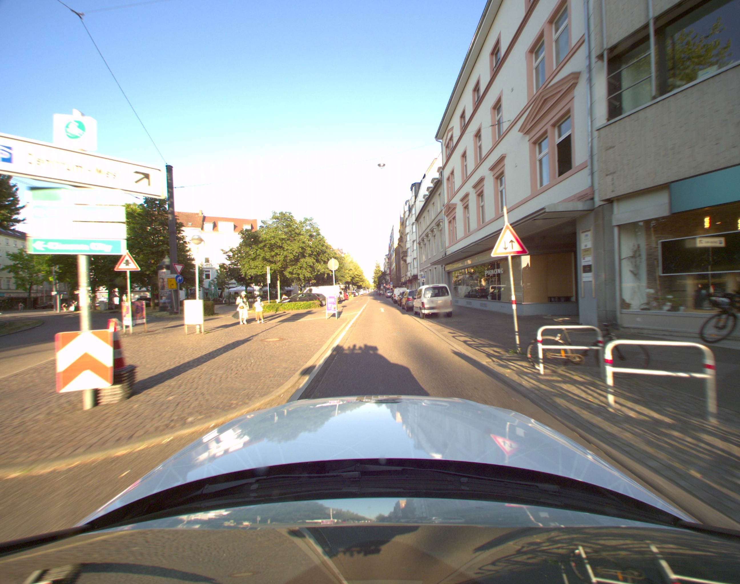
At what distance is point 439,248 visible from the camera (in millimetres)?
28585

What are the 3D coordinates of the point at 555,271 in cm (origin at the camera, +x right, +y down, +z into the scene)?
(800, -85, 1231)

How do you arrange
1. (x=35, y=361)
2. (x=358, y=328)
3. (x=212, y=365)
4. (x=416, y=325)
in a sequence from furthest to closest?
(x=416, y=325)
(x=358, y=328)
(x=35, y=361)
(x=212, y=365)

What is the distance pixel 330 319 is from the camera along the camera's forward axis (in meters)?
14.9

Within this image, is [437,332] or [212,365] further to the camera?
[437,332]

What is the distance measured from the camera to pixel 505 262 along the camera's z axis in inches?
573

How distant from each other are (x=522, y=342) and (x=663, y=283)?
13.7 ft

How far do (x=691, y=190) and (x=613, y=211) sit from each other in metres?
1.59

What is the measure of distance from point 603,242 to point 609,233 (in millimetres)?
278

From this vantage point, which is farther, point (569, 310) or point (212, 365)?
point (569, 310)

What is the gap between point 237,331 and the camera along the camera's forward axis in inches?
436

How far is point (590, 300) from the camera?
8660 mm

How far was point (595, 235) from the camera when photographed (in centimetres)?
837

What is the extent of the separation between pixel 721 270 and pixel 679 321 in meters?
1.32

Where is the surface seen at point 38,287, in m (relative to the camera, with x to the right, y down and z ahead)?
(-93.22, -0.76, 76.63)

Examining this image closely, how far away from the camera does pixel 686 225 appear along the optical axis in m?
7.50

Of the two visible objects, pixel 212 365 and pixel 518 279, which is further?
pixel 518 279

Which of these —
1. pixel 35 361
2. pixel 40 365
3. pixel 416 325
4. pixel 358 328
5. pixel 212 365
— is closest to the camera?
pixel 212 365

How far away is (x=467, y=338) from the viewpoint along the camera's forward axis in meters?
8.63

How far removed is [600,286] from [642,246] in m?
1.41

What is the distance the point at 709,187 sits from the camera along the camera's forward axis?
5.89 meters

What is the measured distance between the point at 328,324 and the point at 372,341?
4338 millimetres

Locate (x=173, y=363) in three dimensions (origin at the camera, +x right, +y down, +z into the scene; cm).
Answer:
(-448, 160, 614)
